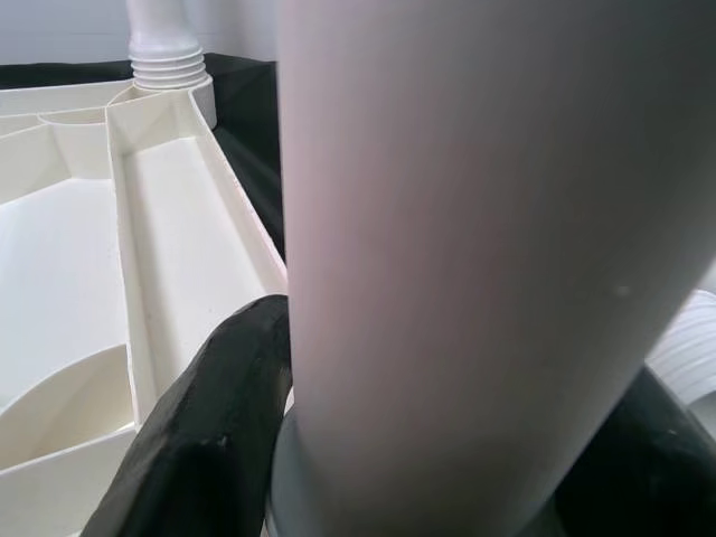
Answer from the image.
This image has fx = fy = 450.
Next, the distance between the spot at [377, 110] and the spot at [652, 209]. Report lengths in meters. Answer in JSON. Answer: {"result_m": 0.027}
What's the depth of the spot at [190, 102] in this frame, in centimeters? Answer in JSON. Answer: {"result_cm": 27.6}
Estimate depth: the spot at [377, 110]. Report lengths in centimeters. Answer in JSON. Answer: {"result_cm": 4.1}
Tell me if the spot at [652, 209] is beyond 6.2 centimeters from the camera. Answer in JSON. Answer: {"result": false}
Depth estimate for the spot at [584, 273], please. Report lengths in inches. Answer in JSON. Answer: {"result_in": 1.7}
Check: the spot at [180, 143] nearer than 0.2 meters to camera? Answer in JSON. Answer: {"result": false}
